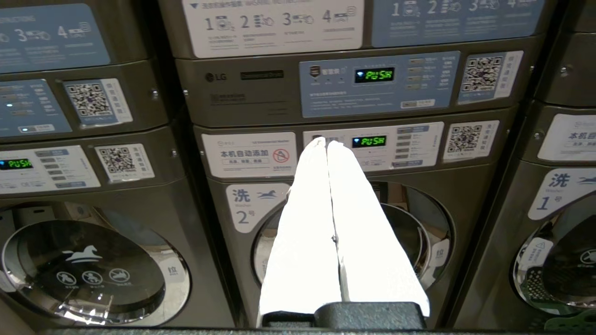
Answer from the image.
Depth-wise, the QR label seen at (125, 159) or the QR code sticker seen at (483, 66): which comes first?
QR code sticker
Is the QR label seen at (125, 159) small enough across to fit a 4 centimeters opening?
no
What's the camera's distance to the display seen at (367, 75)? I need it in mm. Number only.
549
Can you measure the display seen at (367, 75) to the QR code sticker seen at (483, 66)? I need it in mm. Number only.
212
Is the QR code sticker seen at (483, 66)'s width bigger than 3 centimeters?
yes
